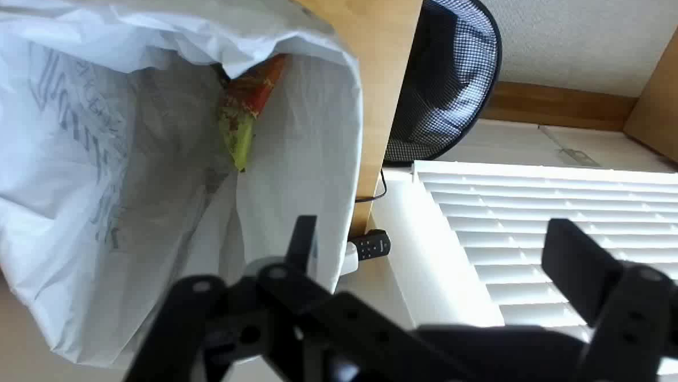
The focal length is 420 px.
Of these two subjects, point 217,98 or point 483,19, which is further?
point 483,19

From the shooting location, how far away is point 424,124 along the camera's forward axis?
1117 mm

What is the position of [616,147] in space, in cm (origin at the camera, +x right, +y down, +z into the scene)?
(112.7, -17.7, 168.0)

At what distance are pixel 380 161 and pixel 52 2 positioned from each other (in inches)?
18.94

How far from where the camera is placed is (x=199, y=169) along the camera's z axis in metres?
0.49

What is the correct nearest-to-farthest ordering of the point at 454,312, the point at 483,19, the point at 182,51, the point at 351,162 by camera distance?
the point at 351,162 < the point at 182,51 < the point at 454,312 < the point at 483,19

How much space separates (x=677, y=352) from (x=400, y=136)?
3.386ft

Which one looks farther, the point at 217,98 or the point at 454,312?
the point at 454,312

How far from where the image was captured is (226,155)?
0.48 m

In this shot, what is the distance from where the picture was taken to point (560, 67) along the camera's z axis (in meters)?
1.61

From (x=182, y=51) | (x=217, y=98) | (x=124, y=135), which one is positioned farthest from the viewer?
(x=217, y=98)

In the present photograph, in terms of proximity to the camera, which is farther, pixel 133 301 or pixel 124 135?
pixel 124 135

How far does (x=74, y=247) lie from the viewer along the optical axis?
0.31 m

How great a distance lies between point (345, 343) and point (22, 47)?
264 millimetres

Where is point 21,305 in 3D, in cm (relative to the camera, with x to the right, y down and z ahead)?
(-45.1, 16.3, 61.4)

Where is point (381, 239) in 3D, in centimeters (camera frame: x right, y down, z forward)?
(7.1, 8.1, 69.8)

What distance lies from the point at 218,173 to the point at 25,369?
0.36 m

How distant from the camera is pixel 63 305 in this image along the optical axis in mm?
307

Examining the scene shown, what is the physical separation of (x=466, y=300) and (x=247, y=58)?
0.56 meters

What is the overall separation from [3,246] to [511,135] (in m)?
1.64

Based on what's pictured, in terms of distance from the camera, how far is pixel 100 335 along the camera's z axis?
328 millimetres

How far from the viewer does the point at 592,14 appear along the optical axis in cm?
149.3

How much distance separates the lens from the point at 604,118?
5.814 ft
